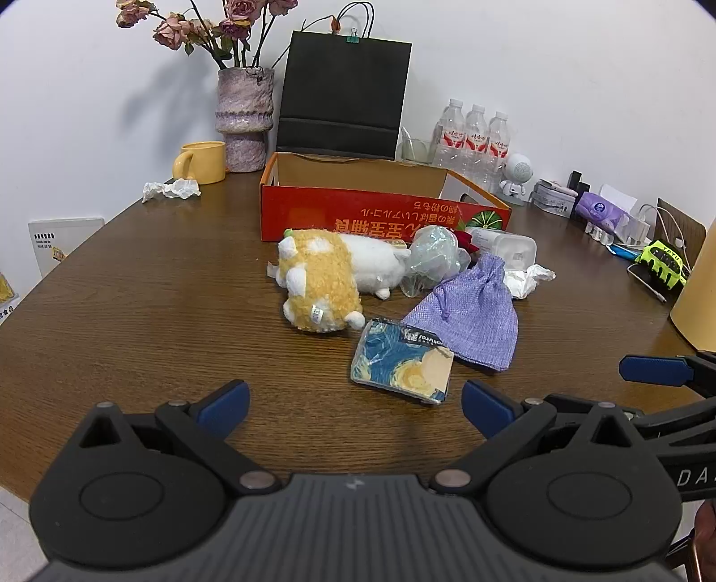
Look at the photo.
1. Could you figure out which of the white plastic case at pixel x=510, y=249 and the yellow-and-white plush toy at pixel x=322, y=278 is farther away?
(A) the yellow-and-white plush toy (B) the white plastic case
(B)
2. Could you figure out which of the black paper bag at pixel x=342, y=93 and the purple drawstring pouch at pixel x=470, y=313 is farther away?
(A) the purple drawstring pouch (B) the black paper bag
(B)
3. Could you figure out which of the yellow mug at pixel x=201, y=163 and the blue painted tissue pack at pixel x=402, y=363 is farther away?
(A) the yellow mug (B) the blue painted tissue pack
(A)
4. Could you figure out which of pixel x=453, y=310 and pixel x=204, y=34 is farther away?
(A) pixel x=453, y=310 (B) pixel x=204, y=34
(B)
5. Could you figure out which of the open red cardboard box at pixel x=381, y=215 and pixel x=436, y=507 is farther away?
(A) pixel x=436, y=507 (B) the open red cardboard box at pixel x=381, y=215
(B)
6. Could you figure out which of pixel x=538, y=231 and pixel x=555, y=211 is farther away?
(A) pixel x=555, y=211 (B) pixel x=538, y=231
(A)
7. Q: distance between the blue painted tissue pack at pixel x=402, y=363 and the yellow-and-white plush toy at pixel x=322, y=278?
(A) 2 inches (B) 1 inch (C) 3 inches
(C)
8. Pixel x=500, y=224 vs pixel x=80, y=181, which is nearer the lens?
(A) pixel x=500, y=224 (B) pixel x=80, y=181
(A)
